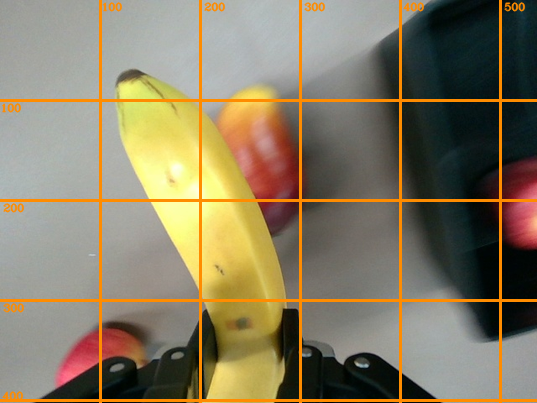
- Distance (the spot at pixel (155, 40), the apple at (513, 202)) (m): 0.31
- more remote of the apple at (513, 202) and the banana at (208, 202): apple
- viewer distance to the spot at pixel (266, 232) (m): 0.14
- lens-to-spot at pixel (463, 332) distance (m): 0.36
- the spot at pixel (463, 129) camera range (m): 0.28
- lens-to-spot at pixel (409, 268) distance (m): 0.33
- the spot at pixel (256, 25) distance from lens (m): 0.25
